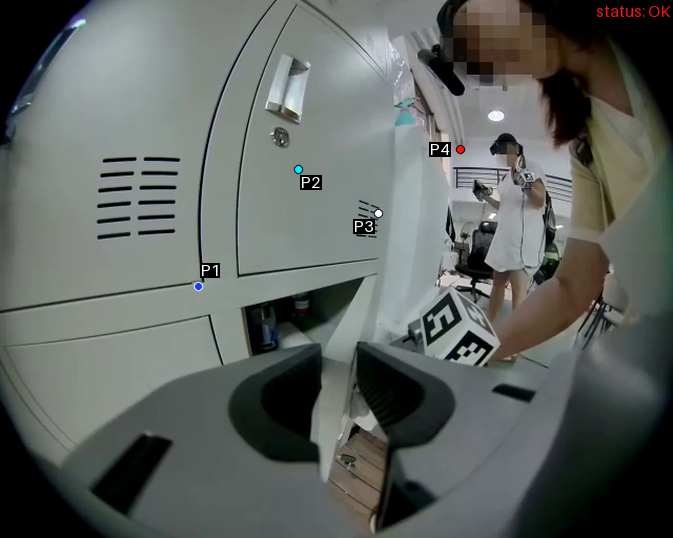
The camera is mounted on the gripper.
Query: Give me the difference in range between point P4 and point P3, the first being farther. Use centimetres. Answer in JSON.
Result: {"value_cm": 412.8}
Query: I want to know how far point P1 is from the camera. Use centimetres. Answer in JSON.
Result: {"value_cm": 10.8}
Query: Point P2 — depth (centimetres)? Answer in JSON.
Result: {"value_cm": 15.3}
